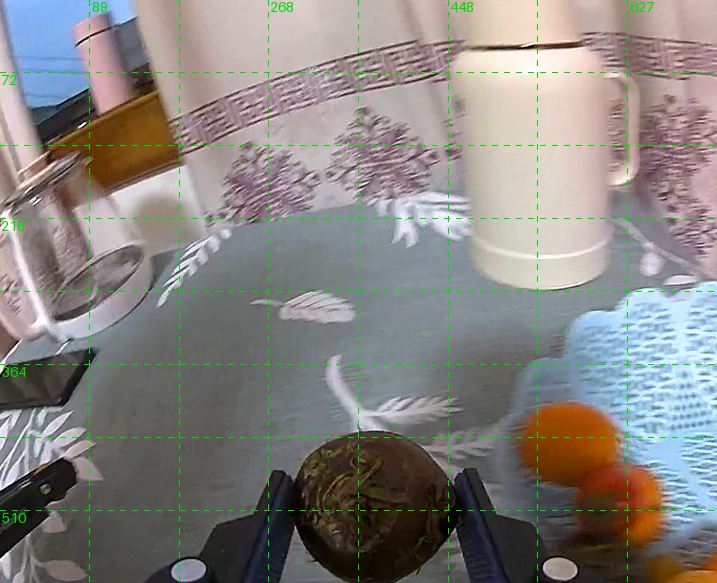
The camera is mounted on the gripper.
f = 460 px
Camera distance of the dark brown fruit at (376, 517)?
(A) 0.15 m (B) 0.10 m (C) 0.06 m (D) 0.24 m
B

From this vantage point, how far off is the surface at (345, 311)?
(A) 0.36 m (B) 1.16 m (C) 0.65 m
A

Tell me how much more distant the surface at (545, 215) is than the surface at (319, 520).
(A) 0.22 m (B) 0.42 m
A

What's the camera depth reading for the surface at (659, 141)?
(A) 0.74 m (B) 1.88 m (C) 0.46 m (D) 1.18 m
C

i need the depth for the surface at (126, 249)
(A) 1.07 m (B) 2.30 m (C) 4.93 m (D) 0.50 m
D

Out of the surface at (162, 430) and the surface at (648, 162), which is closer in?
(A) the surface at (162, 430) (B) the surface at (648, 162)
A

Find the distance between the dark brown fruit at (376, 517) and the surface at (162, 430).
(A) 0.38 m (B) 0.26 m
B

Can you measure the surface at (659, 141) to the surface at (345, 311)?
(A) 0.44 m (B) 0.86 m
A

